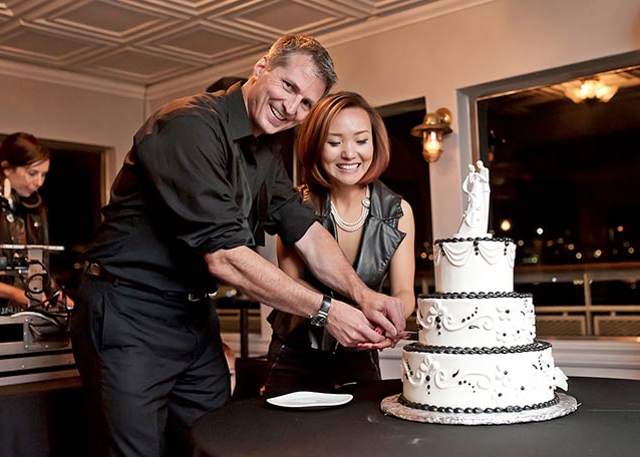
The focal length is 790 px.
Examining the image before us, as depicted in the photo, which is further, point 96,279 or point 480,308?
point 96,279

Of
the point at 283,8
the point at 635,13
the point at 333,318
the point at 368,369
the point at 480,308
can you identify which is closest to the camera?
the point at 480,308

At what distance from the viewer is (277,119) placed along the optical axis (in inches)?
81.0

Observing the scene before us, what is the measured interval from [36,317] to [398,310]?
121cm

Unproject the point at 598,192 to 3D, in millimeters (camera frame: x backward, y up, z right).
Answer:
(-4019, 182, 1420)

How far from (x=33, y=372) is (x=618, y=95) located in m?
3.03

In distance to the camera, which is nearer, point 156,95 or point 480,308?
point 480,308

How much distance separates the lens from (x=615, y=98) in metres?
3.97

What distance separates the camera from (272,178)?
225cm

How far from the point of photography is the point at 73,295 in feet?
19.4

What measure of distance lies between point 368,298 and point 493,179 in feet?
8.36

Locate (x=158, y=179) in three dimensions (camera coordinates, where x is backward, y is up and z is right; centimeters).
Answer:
(-183, 11, -37)

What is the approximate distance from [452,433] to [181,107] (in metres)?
1.00

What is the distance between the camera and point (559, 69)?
4.03 m

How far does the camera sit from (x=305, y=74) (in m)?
2.00

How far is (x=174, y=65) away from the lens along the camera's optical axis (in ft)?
18.2

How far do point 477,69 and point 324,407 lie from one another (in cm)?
304

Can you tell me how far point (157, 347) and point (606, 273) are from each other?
276 cm

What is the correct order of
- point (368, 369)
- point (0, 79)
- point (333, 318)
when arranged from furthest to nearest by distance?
point (0, 79)
point (368, 369)
point (333, 318)

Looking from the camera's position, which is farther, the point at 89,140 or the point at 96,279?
the point at 89,140

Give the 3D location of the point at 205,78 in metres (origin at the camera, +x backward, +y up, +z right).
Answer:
(-5.71, 1.08, -0.83)

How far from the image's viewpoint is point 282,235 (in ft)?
7.54

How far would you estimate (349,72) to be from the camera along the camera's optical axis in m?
4.90
